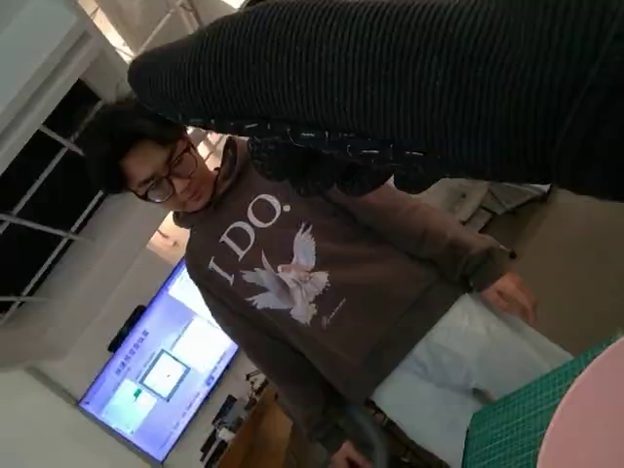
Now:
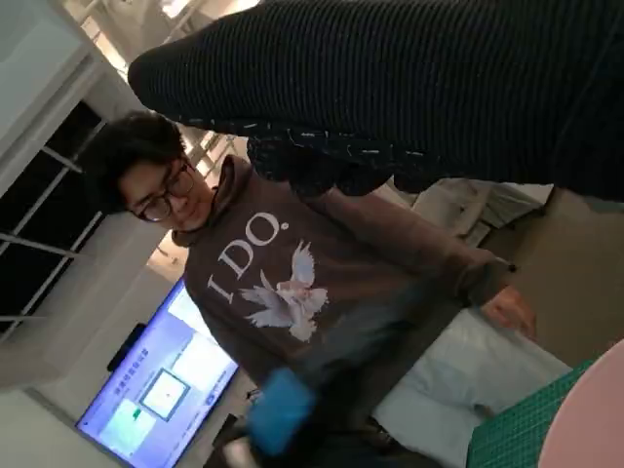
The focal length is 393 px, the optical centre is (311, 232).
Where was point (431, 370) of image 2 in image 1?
[431, 353]
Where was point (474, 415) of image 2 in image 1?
[472, 399]
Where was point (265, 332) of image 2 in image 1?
[266, 314]
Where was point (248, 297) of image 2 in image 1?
[248, 279]
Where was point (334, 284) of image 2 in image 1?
[336, 267]
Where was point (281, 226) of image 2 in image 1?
[283, 208]
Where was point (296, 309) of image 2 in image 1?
[297, 292]
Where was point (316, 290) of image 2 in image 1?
[317, 273]
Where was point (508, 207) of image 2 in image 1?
[510, 194]
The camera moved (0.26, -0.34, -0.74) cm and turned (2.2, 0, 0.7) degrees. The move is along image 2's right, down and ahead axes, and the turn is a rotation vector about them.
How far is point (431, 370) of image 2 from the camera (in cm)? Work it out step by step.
Same point in image 1: (431, 353)
Lens distortion: small
Without the rotation = (431, 353) rotated by (-2.2, 0, -0.7) degrees = (434, 368)
Parallax in x = 434 - 431 = 3 px, too small to triangulate
Estimated depth: about 64.1 cm
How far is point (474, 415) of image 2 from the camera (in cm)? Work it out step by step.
Same point in image 1: (472, 399)
Lens distortion: small
Without the rotation = (472, 399) rotated by (-2.2, 0, -0.7) degrees = (477, 415)
Parallax in x = 477 - 474 = 3 px, too small to triangulate
Estimated depth: about 65.8 cm
